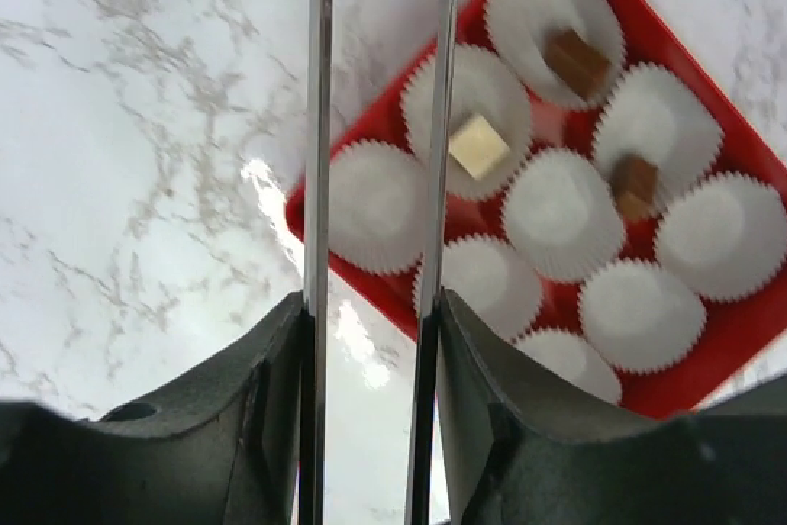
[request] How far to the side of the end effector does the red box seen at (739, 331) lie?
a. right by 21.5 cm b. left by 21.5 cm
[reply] a.
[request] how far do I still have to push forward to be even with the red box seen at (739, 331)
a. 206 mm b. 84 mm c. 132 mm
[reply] b.
